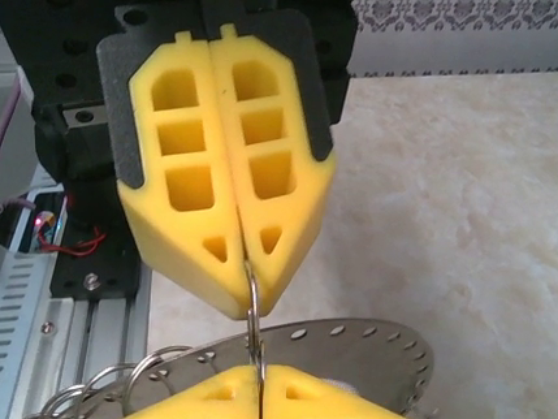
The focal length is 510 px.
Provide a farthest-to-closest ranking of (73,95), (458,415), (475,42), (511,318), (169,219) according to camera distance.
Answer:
1. (475,42)
2. (511,318)
3. (458,415)
4. (73,95)
5. (169,219)

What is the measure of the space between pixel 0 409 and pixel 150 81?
32.2cm

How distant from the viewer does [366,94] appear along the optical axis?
0.67 metres

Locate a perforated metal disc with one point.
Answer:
[364,351]

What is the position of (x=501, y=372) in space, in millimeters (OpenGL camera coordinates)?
(164, -121, -384)

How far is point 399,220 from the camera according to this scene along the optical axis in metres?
0.50

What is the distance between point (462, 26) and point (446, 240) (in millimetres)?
414

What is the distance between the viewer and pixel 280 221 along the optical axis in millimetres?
114

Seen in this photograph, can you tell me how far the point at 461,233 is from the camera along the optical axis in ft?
1.61

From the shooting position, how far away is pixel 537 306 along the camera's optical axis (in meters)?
0.43

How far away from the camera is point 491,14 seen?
2.438 feet

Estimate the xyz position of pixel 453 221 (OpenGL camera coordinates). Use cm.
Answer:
(16.8, -1.2, -50.0)

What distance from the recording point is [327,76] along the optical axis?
0.17 meters

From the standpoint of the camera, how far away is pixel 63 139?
1.230ft

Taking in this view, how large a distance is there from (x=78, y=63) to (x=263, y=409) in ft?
0.36

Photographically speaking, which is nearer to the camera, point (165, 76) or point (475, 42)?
point (165, 76)

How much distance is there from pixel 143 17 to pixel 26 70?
4.0 cm

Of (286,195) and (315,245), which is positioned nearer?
(286,195)
